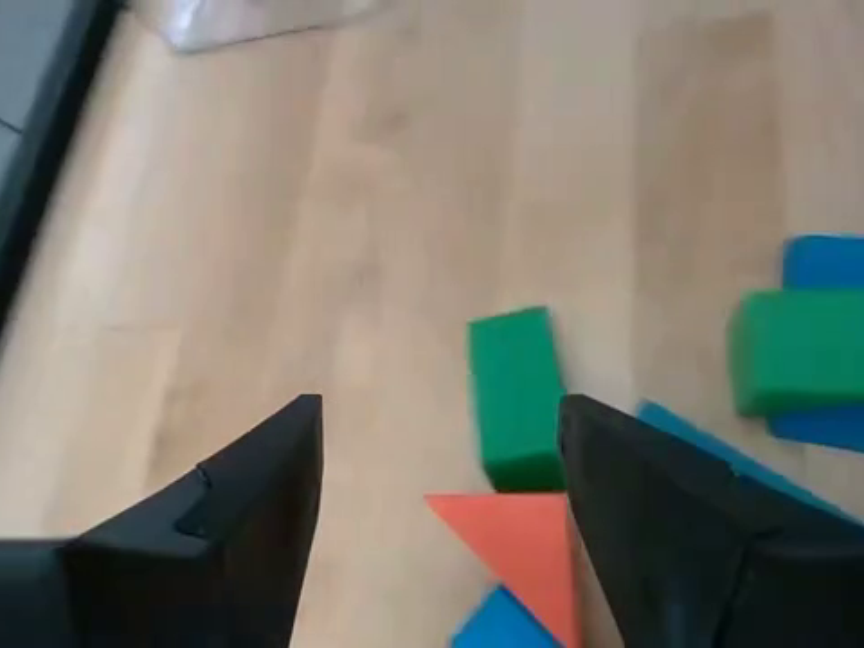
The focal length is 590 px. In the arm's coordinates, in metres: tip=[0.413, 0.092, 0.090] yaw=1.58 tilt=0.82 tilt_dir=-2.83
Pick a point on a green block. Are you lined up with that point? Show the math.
Green block: pixel (512, 396)
Where the gripper would land if it went straight down: (492, 488)
Error right in the picture ≈ 0.007 m
Error up in the picture ≈ 0.030 m
Picture right, in the arm's axes = (cos(yaw), sin(yaw)) = (cos(1.58), sin(1.58)) = (-0.009, 1.000)
Picture up, in the arm's axes = (-sin(yaw), cos(yaw)) = (-1.000, -0.009)
Move = error right × picture right + error up × picture up = 0.007 × (-0.009, 1.000) + 0.030 × (-1.000, -0.009) = (-0.030, 0.007) m
Goal = tip + move = (0.413, 0.092) + (-0.030, 0.007) = (0.383, 0.099) m
Length of the move = √((-0.030)² + 0.007²) = 0.031 m
Lined up (within 0.02 m)? 0.031 ≥ 0.02, so no
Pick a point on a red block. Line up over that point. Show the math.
Red block: pixel (513, 530)
Where the gripper would land if it went straight down: (492, 488)
Error right in the picture ≈ 0.005 m
Error up in the picture ≈ -0.012 m
Picture right, in the arm's axes = (cos(yaw), sin(yaw)) = (cos(1.58), sin(1.58)) = (-0.009, 1.000)
Picture up, in the arm's axes = (-sin(yaw), cos(yaw)) = (-1.000, -0.009)
Move = error right × picture right + error up × picture up = 0.005 × (-0.009, 1.000) + (-0.012) × (-1.000, -0.009) = (0.012, 0.005) m
Goal = tip + move = (0.413, 0.092) + (0.012, 0.005) = (0.425, 0.097) m
Length of the move = √(0.012² + 0.005²) = 0.013 m
Lined up to begin with (within 0.02 m)? 0.013 < 0.02, so yes
